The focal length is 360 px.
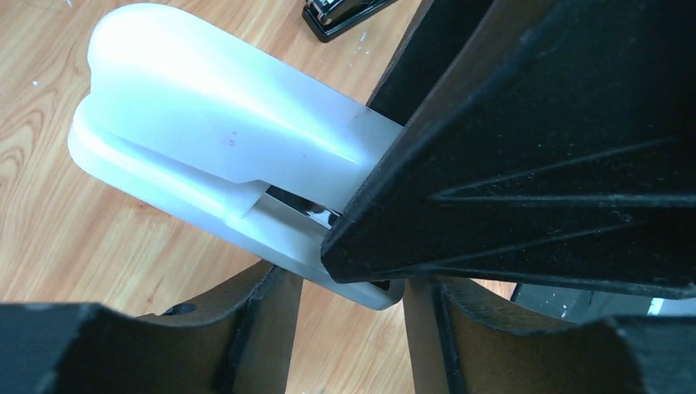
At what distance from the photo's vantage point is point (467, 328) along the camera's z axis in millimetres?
64

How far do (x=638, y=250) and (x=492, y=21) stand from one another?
53 millimetres

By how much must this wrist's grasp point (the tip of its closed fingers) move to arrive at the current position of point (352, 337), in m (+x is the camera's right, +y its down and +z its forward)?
(0.000, 0.088, 0.123)

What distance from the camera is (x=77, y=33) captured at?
0.257 metres

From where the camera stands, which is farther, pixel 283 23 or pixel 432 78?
pixel 283 23

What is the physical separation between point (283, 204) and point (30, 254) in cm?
25.3

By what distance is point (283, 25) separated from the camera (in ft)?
0.925

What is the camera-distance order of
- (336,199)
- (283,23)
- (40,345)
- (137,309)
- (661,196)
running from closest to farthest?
(40,345) → (661,196) → (336,199) → (137,309) → (283,23)

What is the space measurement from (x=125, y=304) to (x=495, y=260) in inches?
10.42

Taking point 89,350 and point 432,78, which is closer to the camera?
point 89,350

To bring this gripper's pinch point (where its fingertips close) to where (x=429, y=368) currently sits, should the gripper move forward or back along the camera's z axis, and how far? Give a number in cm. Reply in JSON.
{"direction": "back", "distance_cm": 5.7}

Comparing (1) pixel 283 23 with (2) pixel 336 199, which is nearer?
(2) pixel 336 199

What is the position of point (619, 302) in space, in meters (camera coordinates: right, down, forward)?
(0.229, 0.088, 0.304)

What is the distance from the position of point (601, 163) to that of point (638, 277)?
2.6 cm

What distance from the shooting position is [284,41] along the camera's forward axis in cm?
28.1

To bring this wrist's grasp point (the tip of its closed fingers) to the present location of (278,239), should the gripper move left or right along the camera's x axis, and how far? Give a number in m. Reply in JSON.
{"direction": "left", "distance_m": 0.018}

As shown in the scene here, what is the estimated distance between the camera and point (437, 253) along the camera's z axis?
0.081m

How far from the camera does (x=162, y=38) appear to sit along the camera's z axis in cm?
6.8

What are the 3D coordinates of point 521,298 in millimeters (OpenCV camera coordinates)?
(140, 82, 295)

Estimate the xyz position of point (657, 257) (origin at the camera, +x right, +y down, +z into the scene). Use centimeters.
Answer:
(5.7, 1.1, 6.6)

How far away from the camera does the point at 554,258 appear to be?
7.6cm

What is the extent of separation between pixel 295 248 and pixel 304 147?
32 millimetres

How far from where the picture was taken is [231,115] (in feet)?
0.228

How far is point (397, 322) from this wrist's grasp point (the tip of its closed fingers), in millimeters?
155

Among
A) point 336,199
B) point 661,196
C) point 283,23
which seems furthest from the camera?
point 283,23

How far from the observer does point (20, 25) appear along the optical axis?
0.251 metres

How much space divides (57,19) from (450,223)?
0.327m
